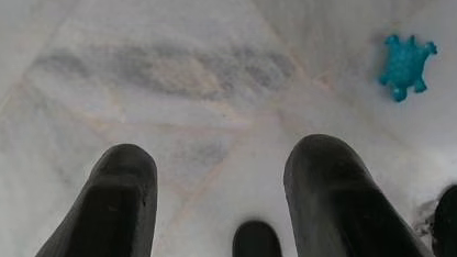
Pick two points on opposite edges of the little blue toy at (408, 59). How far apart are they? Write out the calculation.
Real span ≈ 9.0 cm
Edges: (402, 100), (413, 35)
Apparent span = √((413 − 402)² + (100 − 35)²) = 66 px
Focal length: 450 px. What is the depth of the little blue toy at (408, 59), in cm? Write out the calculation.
Depth = focal length × real span ÷ apparent span = 450 × 9.0 ÷ 66 = 61.4 cm
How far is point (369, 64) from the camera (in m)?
0.626
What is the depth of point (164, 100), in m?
0.651
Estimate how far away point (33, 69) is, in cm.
66.9
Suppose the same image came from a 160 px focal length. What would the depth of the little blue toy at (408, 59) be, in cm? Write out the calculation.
Depth = focal length × real span ÷ apparent span = 160 × 9.0 ÷ 66 = 21.8 cm
